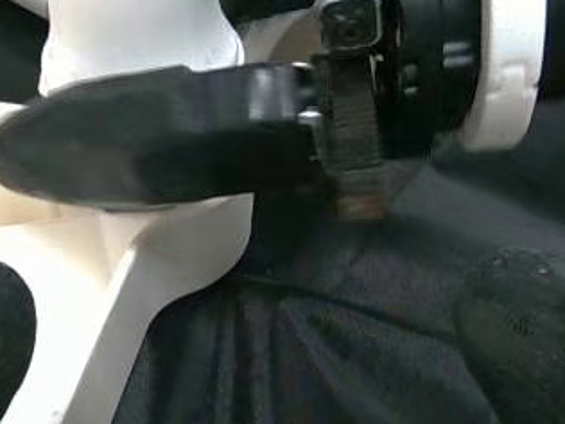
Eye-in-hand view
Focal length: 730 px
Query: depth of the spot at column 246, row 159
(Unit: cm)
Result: 14.9 centimeters.
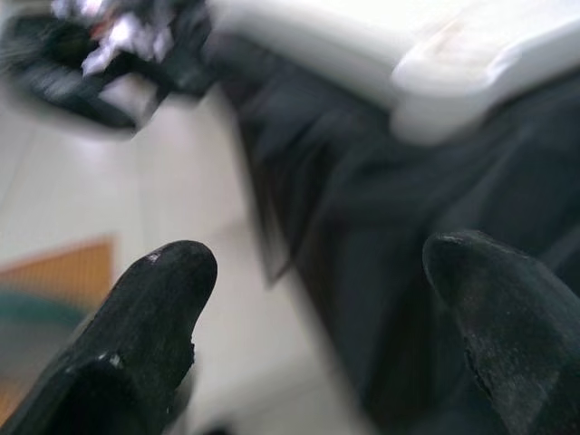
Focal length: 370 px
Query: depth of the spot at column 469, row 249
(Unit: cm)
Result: 8.6 centimeters.
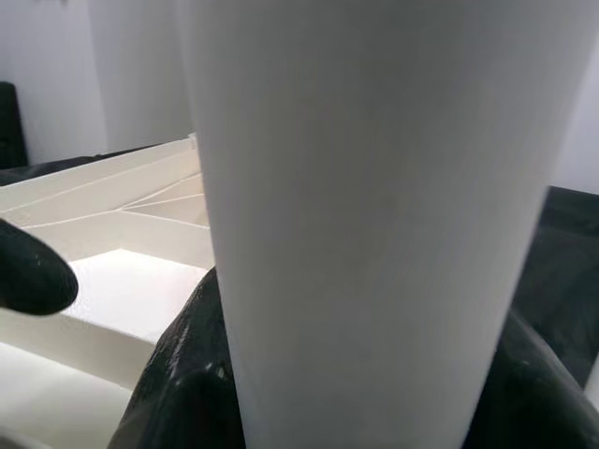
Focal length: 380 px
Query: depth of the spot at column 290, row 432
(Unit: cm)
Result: 5.8 centimeters.
